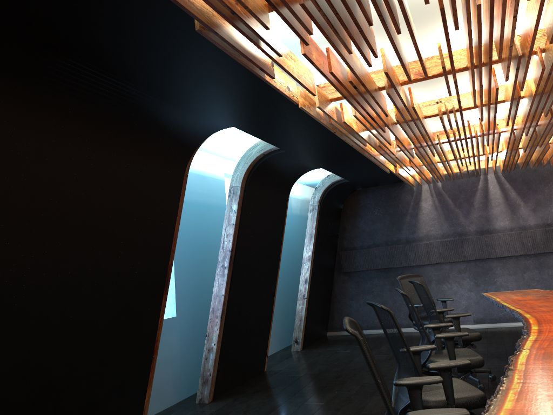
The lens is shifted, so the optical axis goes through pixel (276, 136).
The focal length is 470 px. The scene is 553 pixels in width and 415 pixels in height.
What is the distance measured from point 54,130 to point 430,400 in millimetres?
3318

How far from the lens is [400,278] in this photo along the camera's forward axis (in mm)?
7513

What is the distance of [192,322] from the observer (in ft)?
22.3

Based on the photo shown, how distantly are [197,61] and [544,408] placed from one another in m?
2.83

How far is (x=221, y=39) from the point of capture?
287 cm

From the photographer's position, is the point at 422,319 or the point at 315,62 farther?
the point at 422,319

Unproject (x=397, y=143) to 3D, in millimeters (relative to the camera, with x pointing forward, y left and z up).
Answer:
(6153, -1575, -92)

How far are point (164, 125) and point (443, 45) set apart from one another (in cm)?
292

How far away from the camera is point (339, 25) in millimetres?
3033

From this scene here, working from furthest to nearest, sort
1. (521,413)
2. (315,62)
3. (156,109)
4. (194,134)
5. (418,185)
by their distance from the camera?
(418,185)
(194,134)
(156,109)
(315,62)
(521,413)

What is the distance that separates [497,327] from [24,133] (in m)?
9.11

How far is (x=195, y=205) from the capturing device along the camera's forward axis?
7.45 meters

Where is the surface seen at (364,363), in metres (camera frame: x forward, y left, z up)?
(7.28, -1.36, -3.48)

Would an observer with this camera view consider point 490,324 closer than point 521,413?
No

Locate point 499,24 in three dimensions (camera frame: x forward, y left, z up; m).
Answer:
(3.12, -1.47, 0.74)

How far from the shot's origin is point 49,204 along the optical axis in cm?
360

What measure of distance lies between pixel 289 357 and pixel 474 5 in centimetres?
725

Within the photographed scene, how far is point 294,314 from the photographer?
10.2 metres

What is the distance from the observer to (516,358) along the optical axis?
10.2ft

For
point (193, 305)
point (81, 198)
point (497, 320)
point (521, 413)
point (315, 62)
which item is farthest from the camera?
point (497, 320)

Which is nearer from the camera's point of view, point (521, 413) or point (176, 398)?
point (521, 413)

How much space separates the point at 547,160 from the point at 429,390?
6.68 m

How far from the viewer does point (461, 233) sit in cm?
974
